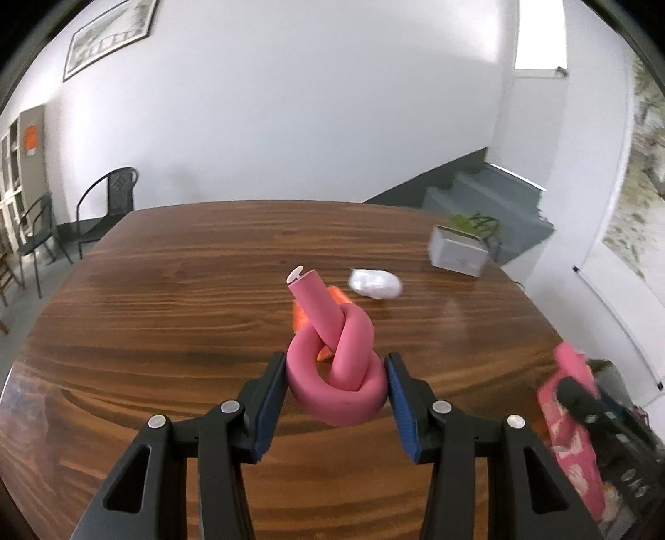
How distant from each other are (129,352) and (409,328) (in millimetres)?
365

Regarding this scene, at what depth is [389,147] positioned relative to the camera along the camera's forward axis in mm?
1602

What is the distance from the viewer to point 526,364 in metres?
0.291

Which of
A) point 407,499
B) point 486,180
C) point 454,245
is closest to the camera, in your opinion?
point 407,499

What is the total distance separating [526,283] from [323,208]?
138.1 cm

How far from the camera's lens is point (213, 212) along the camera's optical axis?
55.7 cm

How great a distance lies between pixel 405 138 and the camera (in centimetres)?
155.7

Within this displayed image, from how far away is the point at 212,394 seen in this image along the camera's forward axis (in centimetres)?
22.0

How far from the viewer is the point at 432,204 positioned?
173.9 cm

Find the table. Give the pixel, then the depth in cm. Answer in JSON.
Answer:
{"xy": [166, 291], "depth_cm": 32.5}

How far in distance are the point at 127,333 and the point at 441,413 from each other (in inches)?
14.08

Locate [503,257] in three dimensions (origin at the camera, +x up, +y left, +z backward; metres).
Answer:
(0.187, -0.898, -1.152)

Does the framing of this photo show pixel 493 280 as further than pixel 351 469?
Yes

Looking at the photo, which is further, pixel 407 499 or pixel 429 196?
pixel 429 196

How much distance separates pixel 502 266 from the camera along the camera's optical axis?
1192 millimetres

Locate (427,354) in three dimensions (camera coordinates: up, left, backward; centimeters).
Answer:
(-7.7, -11.2, -29.6)

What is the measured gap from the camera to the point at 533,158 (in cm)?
115.6

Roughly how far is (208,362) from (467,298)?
0.404 meters
